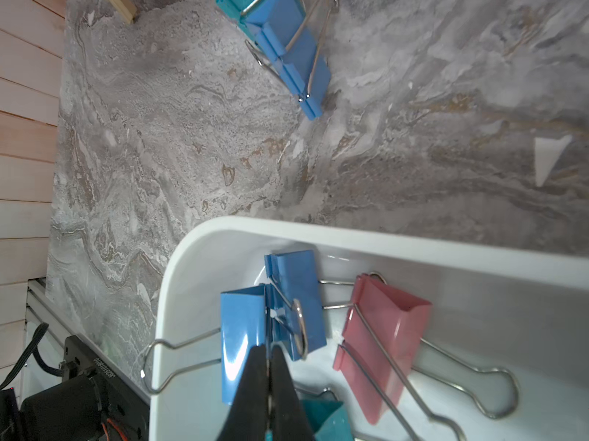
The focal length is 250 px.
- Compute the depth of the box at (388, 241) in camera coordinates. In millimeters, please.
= 72
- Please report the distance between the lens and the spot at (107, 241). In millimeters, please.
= 275
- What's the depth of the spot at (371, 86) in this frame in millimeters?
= 139
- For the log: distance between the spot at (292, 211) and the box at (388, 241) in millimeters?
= 92
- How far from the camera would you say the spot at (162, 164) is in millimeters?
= 225
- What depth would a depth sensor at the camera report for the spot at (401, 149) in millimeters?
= 132
